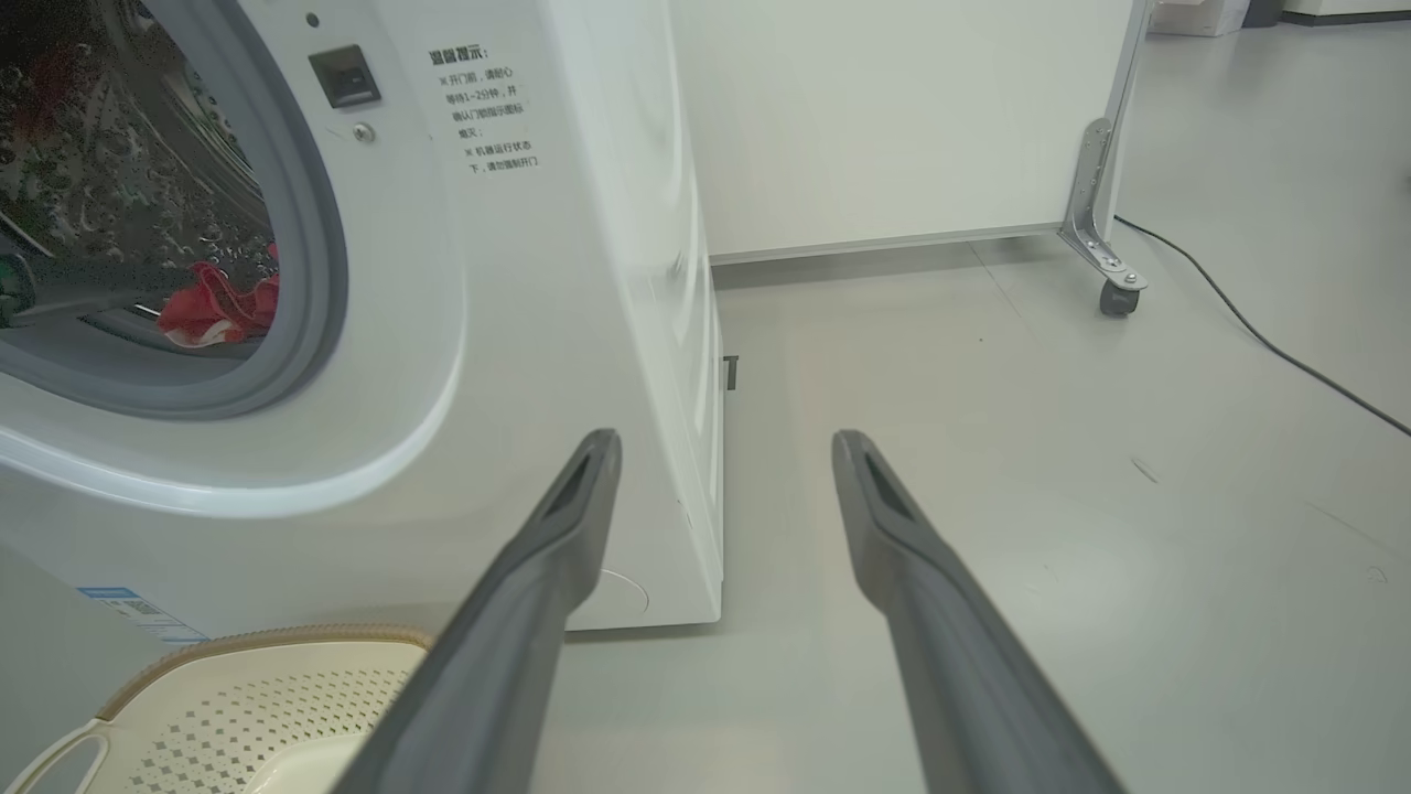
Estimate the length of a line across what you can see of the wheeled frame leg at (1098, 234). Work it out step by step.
Physical span ≈ 24.2 cm
Opposite edges: (1080, 152), (1116, 316)
Span in the image = sqrt((1116 - 1080)^2 + (316 - 152)^2) = 168 px
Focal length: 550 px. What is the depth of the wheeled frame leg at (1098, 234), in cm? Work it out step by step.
Depth = focal length * physical span / span in the image = 550 * 24.2 / 168 = 79.2 cm
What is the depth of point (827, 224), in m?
0.852
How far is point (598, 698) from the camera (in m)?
0.447
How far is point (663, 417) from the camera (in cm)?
30.8
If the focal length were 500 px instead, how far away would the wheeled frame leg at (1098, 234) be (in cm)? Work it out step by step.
Depth = focal length * physical span / span in the image = 500 * 24.2 / 168 = 72.0 cm
